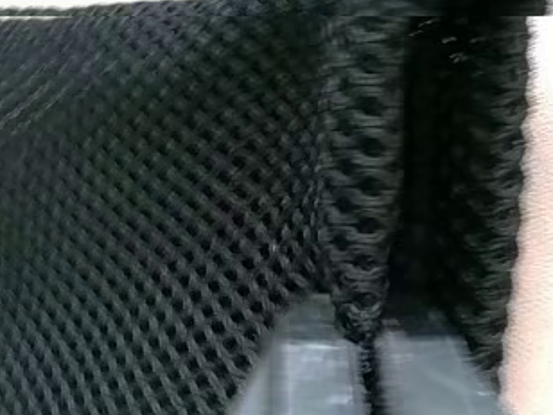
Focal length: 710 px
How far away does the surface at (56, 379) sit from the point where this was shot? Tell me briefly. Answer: From where the picture was taken, the surface at (56, 379) is about 11.9 centimetres away.
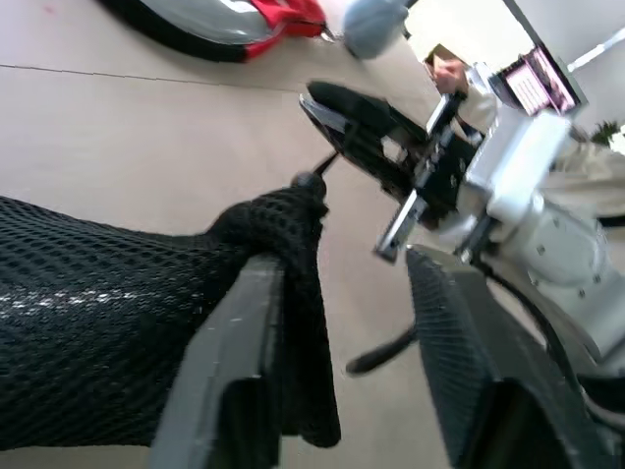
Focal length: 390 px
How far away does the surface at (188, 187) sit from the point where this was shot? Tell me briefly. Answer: From where the picture was taken, the surface at (188, 187) is about 22.7 centimetres away.
